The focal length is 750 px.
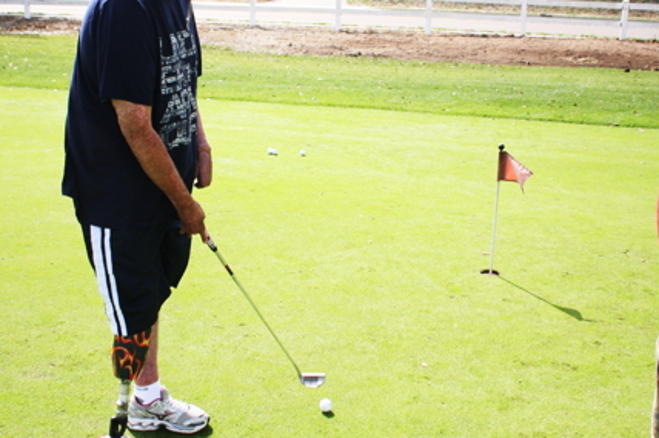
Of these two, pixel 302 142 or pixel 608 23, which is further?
pixel 608 23

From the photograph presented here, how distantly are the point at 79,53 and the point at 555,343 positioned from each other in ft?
8.92

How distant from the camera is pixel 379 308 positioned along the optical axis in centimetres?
430

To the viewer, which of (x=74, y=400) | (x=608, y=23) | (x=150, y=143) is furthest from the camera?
(x=608, y=23)

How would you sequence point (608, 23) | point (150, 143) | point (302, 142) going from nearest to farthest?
point (150, 143)
point (302, 142)
point (608, 23)

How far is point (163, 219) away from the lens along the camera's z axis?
9.70ft

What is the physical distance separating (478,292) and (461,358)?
0.86 metres

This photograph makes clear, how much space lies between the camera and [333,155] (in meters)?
7.89

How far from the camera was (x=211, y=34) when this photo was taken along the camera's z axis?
2344 centimetres

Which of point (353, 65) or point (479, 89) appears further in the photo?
point (353, 65)

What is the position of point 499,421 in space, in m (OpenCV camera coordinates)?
(0.71, 0.85, 3.22)

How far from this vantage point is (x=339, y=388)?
11.4 feet

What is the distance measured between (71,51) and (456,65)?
9.96 meters

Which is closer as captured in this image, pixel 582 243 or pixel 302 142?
pixel 582 243

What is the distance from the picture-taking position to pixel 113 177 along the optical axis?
9.25 ft

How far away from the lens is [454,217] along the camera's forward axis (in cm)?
593

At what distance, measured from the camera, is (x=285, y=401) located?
10.9ft

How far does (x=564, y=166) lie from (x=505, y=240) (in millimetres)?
2569

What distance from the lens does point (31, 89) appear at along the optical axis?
40.9ft

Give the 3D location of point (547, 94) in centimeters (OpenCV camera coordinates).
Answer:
(390, -224, 1351)

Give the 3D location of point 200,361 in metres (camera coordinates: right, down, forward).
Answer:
(-0.63, 0.70, 3.69)

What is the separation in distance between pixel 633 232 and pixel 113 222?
4197 millimetres

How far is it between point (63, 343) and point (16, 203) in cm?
266
